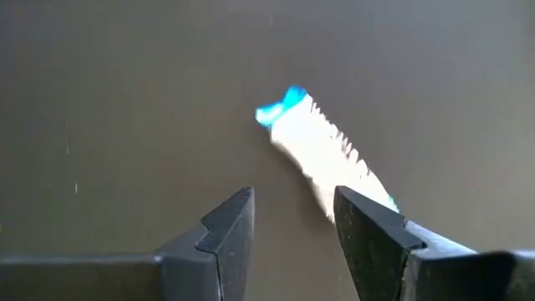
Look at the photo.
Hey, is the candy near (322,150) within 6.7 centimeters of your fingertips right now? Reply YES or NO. YES
